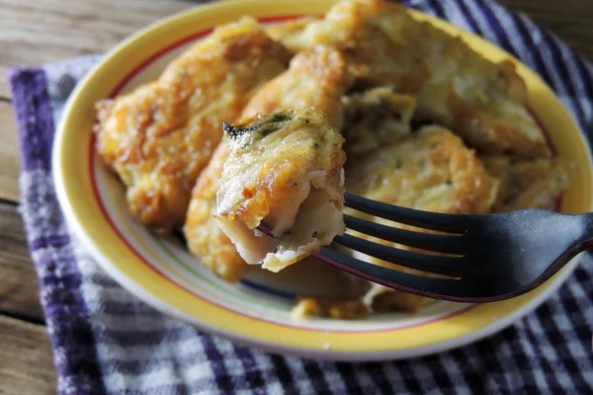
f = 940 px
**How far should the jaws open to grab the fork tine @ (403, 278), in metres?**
0.004 m

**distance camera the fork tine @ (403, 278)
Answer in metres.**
0.253 m

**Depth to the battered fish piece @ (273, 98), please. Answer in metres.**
0.302 m

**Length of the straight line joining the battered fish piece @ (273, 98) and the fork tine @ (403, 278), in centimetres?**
8.1 cm

